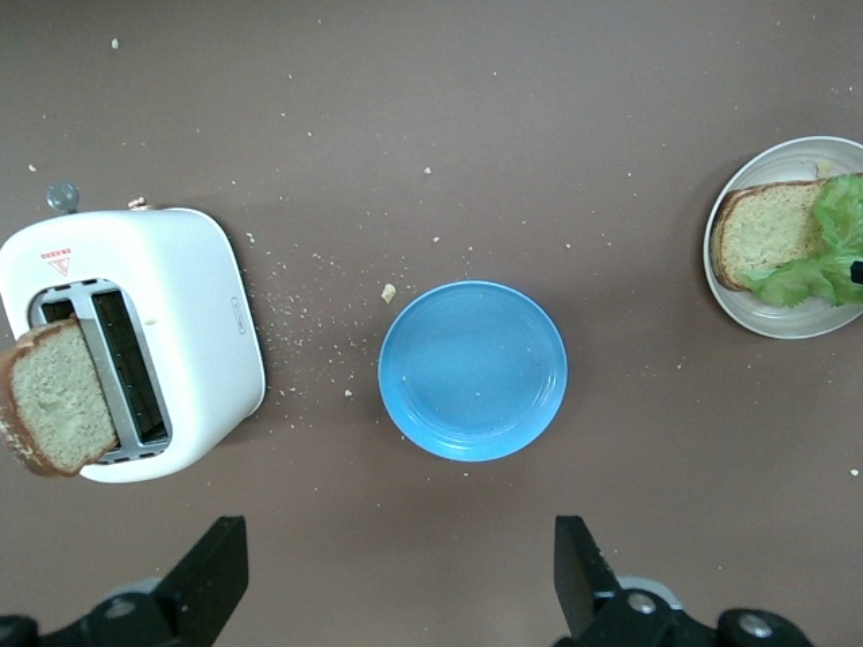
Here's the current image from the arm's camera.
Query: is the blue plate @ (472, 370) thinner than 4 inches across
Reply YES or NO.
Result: NO
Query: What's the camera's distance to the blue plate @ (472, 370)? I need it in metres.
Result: 0.56 metres
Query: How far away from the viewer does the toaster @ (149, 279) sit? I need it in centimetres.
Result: 40 centimetres
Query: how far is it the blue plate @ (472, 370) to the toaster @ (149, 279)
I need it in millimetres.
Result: 319 millimetres
